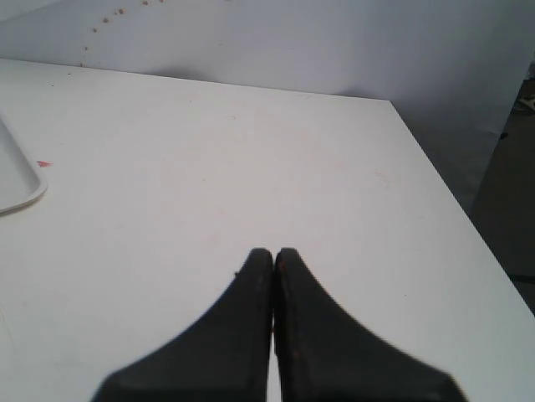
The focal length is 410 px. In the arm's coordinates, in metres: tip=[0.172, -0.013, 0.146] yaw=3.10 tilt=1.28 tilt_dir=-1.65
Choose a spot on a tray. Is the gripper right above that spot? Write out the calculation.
Tray: pixel (16, 184)
Where the gripper would land: below the picture
Offset right in the picture ≈ -0.224 m
Offset up in the picture ≈ 0.249 m
Picture right, in the arm's axes = (cos(yaw), sin(yaw)) = (cos(3.10), sin(3.10)) = (-0.999, 0.042)
Picture up, in the arm's axes = (-sin(yaw), cos(yaw)) = (-0.042, -0.999)
Move = offset right * picture right + offset up * picture up = -0.224 * (-0.999, 0.042) + 0.249 * (-0.042, -0.999) = (0.213, -0.258) m
Goal = tip + move = (0.172, -0.013) + (0.213, -0.258) = (0.385, -0.271) m
Length of the move = sqrt(0.213^2 + (-0.258)^2) = 0.335 m
Lined up (within 0.02 m)? 0.335 >= 0.02, so no
